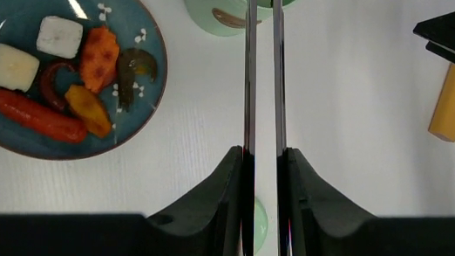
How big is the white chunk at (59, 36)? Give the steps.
Real span: about 4.0 cm
Endpoints: (54, 54), (64, 19)
Span in the image = sqrt((64 - 54)^2 + (54 - 19)^2) = 36 px
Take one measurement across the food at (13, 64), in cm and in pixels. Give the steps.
Real span: about 4.2 cm
Endpoints: (7, 88), (18, 49)
Span in the image = sqrt((18 - 7)^2 + (88 - 49)^2) = 41 px
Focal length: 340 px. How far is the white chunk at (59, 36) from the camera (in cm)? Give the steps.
Depth = focal length * real span / span in the image = 340 * 4.0 / 36 = 37.8 cm
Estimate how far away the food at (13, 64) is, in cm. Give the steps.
Depth = focal length * real span / span in the image = 340 * 4.2 / 41 = 34.8 cm
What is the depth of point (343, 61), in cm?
55.4
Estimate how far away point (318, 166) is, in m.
0.541
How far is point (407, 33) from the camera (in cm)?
60.9
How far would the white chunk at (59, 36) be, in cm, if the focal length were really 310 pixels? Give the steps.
Depth = focal length * real span / span in the image = 310 * 4.0 / 36 = 34.4 cm
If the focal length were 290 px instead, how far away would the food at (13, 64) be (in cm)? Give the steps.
Depth = focal length * real span / span in the image = 290 * 4.2 / 41 = 29.7 cm
